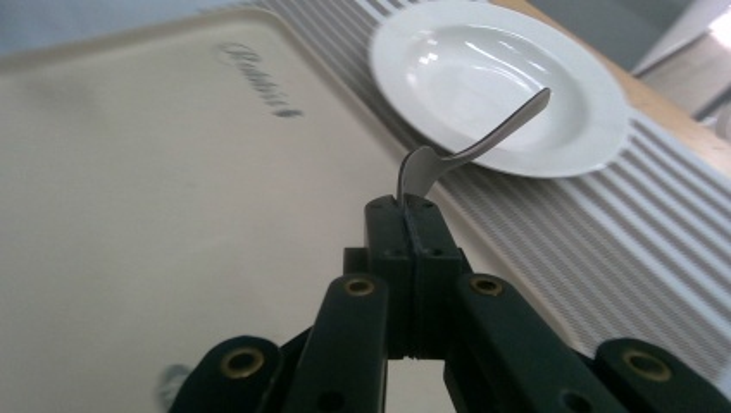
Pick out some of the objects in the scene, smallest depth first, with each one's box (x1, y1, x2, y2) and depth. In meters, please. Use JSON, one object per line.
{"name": "beige tray", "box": [0, 10, 405, 413], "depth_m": 0.227}
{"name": "striped gray placemat", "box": [264, 0, 731, 394], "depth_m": 0.261}
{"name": "white plate", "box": [371, 2, 629, 177], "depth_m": 0.324}

